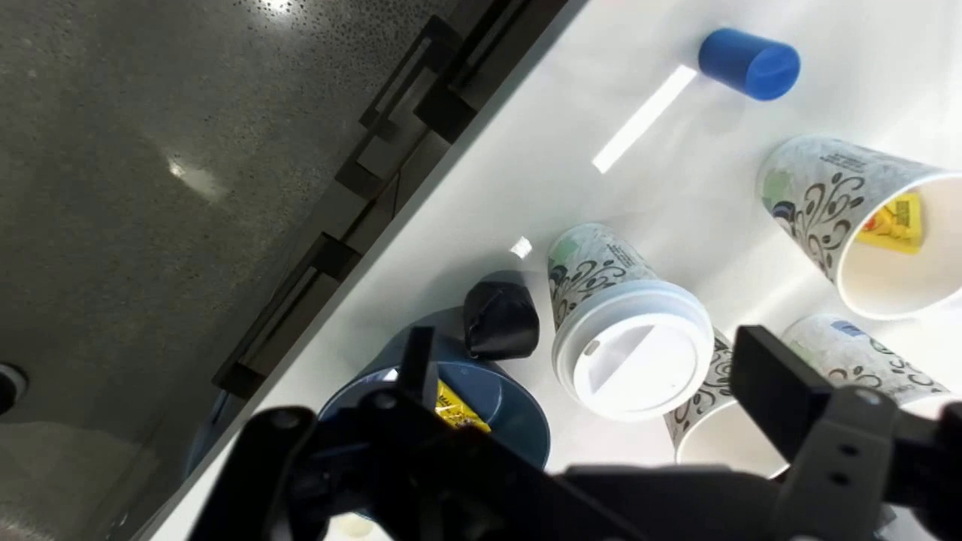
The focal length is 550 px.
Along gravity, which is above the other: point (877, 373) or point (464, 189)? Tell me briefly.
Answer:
It's point (877, 373).
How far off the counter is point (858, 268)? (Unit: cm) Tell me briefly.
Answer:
Its height is 7.2 centimetres.
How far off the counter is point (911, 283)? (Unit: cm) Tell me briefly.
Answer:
Its height is 9.3 centimetres.
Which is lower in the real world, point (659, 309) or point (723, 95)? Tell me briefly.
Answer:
Point (723, 95) is lower.
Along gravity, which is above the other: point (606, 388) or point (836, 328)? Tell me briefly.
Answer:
It's point (606, 388).
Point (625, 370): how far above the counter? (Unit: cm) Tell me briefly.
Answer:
Its height is 12.6 centimetres.
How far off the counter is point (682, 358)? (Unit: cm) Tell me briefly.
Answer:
Its height is 12.5 centimetres.
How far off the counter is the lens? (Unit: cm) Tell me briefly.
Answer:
The camera is at 34.7 centimetres.
